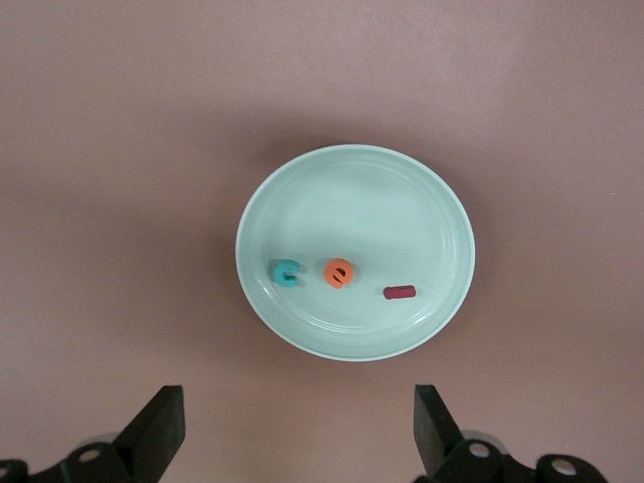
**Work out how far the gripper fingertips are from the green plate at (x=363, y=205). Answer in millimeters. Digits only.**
193

